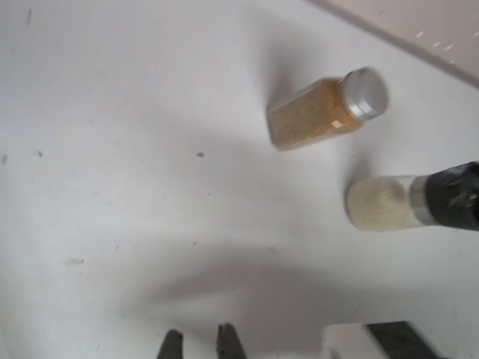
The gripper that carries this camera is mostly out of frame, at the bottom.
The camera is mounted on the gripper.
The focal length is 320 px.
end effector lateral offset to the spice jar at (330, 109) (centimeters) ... right 12.2
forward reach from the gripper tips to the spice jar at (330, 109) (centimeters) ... 21.8
